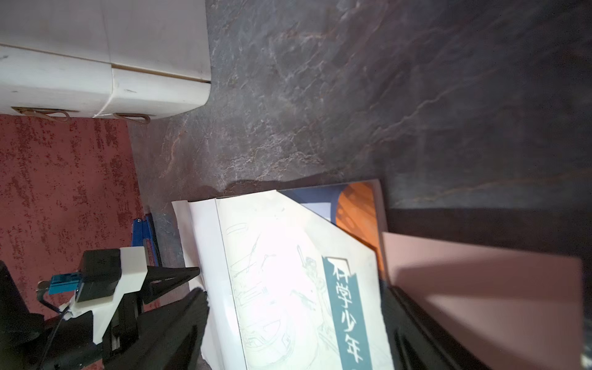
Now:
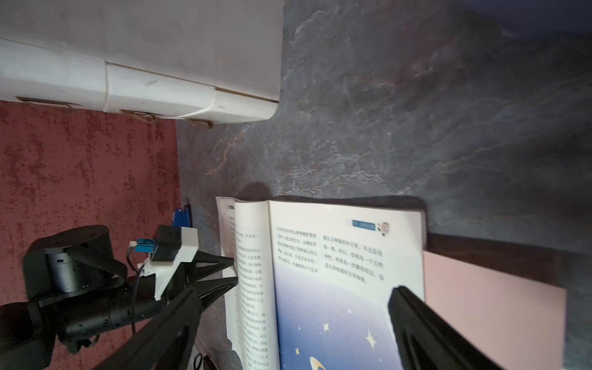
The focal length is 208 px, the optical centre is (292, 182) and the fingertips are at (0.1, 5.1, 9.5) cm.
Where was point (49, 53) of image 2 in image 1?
out of view
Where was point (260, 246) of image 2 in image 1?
[215, 250]
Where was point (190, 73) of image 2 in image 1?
[66, 46]
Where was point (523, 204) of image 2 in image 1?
[481, 169]
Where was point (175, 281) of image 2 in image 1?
[122, 312]
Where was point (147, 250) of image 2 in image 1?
[70, 288]
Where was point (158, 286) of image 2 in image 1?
[97, 326]
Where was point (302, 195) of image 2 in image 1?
[245, 189]
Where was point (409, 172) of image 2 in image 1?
[347, 146]
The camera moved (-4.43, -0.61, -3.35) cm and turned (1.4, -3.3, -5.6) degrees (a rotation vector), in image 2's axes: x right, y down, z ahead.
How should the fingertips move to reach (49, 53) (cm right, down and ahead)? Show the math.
Same point in image 1: out of view, so can't triangulate
Depth by eye: about 13.1 cm
Right of the camera: about -15.4 cm
Down from the camera: about -7.6 cm
From the fingertips = (right, down, depth) - fingertips = (-15.4, -7.6, 13.1) - (0.1, 5.1, 9.5) = (-15.5, -12.7, 3.6) cm
Would closing now pinch that exact spot? no
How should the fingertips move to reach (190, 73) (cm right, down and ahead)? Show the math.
Same point in image 1: (66, 46)
Lens distortion: small
Without the rotation = (66, 46) rotated by (-1.4, 3.3, 5.6) degrees = (107, 41)
Parallax in x = 107 - 190 = -83 px
Pixels from centre = 107 - 292 = -185 px
Depth = (focal length * move right - pixels from centre * move ahead) / parallax = (208 * (-4.43) - (-185) * (-3.35)) / (-83) = (-921.44 - 619.75) / (-83) = -1541.19 / (-83) = 18.6 cm
Right of the camera: about -9.1 cm
Down from the camera: about -9.1 cm
From the fingertips = (right, down, depth) - fingertips = (-9.1, -9.1, 18.6) - (0.1, 5.1, 9.5) = (-9.2, -14.2, 9.1) cm
Would closing now pinch that exact spot? no
